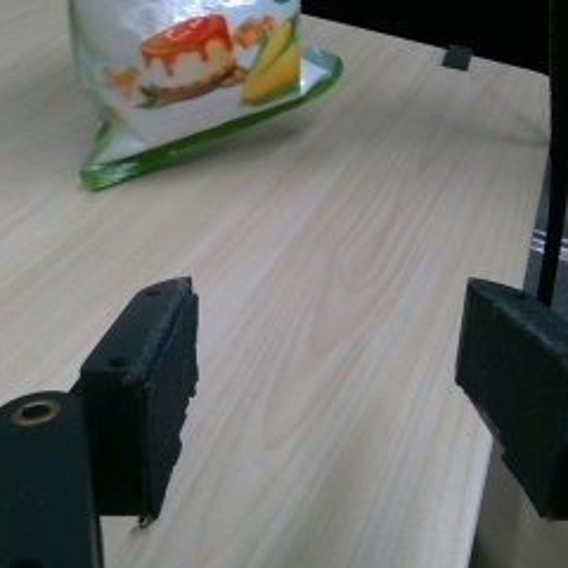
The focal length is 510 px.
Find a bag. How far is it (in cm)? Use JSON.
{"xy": [195, 67], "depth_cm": 24.7}
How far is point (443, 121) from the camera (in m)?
0.34
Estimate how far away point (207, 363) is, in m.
0.19
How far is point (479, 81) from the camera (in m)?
0.40
